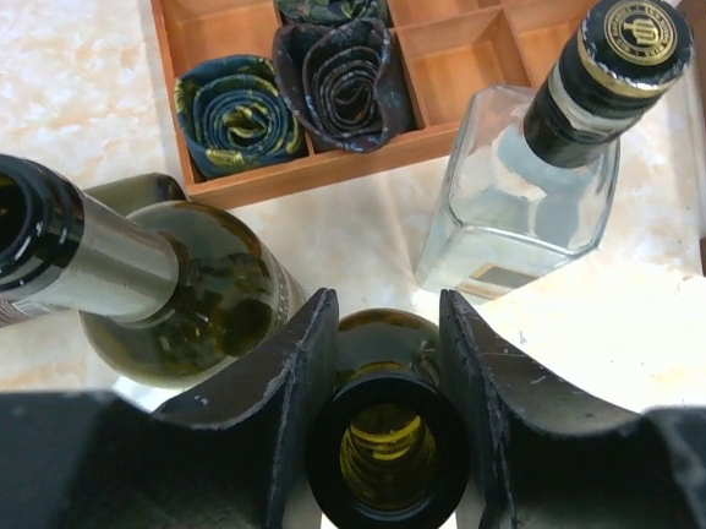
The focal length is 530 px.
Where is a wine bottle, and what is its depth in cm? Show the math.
Pixel: (386, 452)
Opposite edges: (319, 417), (461, 419)
Apparent span = sqrt((461 - 319)^2 + (419 - 417)^2) = 142 px
Actual span: about 2.6 cm
Distance = focal length * actual span / apparent span = 530 * 2.6 / 142 = 9.7 cm
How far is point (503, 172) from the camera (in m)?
0.195
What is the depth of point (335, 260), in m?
0.396
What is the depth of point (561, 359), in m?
0.383
